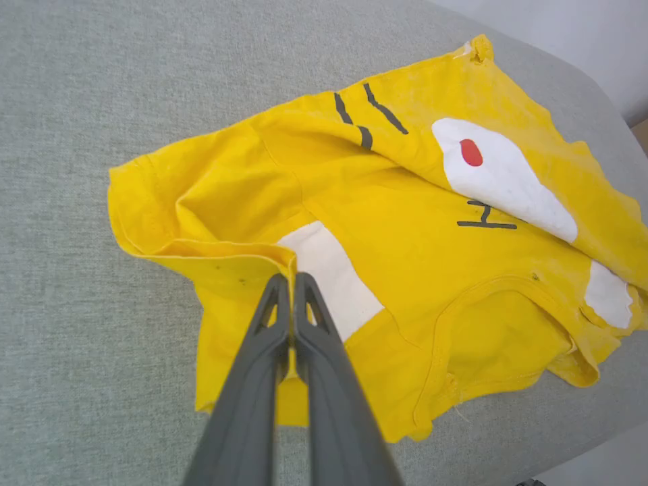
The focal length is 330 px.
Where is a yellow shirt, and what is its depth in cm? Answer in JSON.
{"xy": [415, 270], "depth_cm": 19.8}
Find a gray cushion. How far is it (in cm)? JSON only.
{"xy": [9, 202], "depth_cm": 13.8}
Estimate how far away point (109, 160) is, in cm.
15.7
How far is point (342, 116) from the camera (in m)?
0.20
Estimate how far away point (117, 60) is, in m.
0.18
